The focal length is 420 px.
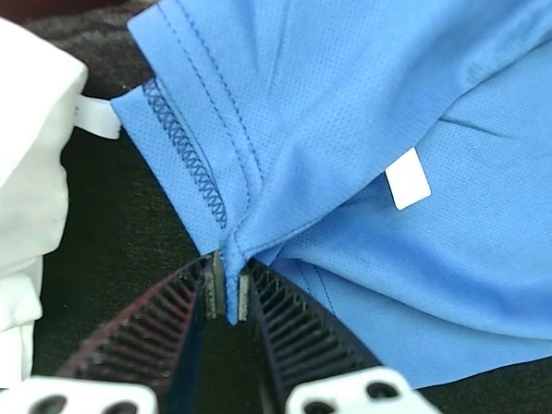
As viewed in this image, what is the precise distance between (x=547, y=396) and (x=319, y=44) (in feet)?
0.718

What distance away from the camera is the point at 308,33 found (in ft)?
0.429

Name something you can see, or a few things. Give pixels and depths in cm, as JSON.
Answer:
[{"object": "small white label", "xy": [408, 178], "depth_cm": 15.4}]

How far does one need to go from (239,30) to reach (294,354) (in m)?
0.096

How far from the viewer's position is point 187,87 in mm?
133

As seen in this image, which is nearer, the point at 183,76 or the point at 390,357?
the point at 183,76

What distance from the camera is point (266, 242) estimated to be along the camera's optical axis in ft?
0.438

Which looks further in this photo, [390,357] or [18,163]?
[390,357]

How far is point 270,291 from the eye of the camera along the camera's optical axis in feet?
0.375

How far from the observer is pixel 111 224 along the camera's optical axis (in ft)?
0.558

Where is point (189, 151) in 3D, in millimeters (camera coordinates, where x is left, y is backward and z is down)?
(29, -141, -19)

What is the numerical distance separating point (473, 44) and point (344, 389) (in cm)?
12.1

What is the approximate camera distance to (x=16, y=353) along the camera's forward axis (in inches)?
6.90

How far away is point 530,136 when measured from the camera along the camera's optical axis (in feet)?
0.520

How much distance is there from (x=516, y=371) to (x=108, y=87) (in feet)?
0.757

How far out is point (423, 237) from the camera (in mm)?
168

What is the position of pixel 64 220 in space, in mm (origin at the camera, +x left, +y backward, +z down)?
(79, -157, 5)
